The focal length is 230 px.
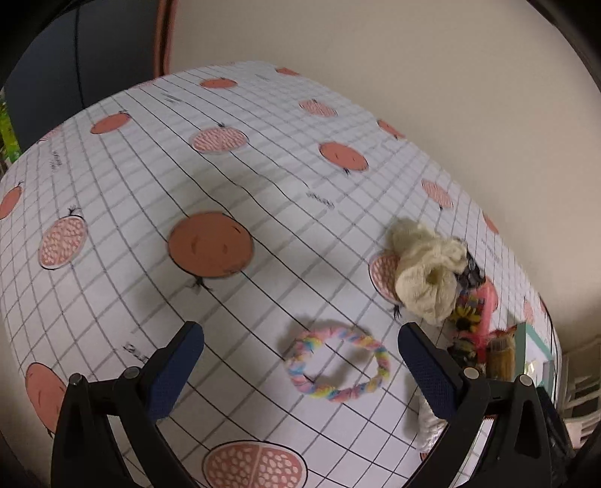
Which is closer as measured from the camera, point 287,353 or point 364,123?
point 287,353

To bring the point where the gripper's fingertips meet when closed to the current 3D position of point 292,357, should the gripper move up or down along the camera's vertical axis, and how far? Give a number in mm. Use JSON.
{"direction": "down", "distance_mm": 31}

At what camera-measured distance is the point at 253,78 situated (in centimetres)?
37.1

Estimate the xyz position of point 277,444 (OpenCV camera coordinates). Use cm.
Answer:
(-1.5, 12.8, 12.1)

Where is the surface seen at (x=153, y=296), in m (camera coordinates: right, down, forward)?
(-0.108, 0.028, 0.145)

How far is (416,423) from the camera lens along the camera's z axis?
148mm

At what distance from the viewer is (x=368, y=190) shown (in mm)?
269

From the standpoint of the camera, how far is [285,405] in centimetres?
13.7

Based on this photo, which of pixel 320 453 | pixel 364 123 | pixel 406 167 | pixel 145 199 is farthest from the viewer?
pixel 364 123

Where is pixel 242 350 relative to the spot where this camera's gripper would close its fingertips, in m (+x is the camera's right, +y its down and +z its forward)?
(-0.039, 0.029, 0.017)

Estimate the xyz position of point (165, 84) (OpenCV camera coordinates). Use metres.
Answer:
(-0.261, -0.341, 0.296)

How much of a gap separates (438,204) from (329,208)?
0.210 metres

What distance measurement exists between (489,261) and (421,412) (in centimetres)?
29.1

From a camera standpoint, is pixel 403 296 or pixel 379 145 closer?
pixel 403 296

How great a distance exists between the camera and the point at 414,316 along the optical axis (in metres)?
0.201

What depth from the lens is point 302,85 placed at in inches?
15.89

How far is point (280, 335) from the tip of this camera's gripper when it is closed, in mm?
39

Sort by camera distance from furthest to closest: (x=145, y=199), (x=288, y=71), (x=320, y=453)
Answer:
(x=288, y=71) > (x=145, y=199) > (x=320, y=453)

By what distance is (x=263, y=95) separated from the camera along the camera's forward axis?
33.3 cm

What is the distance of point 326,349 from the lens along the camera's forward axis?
0.165m

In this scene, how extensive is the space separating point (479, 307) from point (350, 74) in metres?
0.530

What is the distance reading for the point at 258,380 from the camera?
5.54 inches

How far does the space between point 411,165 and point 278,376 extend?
37.9 centimetres

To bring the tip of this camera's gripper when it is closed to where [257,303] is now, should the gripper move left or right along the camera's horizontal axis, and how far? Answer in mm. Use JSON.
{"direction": "left", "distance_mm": 31}

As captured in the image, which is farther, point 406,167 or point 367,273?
point 406,167

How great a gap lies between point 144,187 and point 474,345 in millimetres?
362

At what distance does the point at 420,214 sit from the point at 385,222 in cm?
7.5
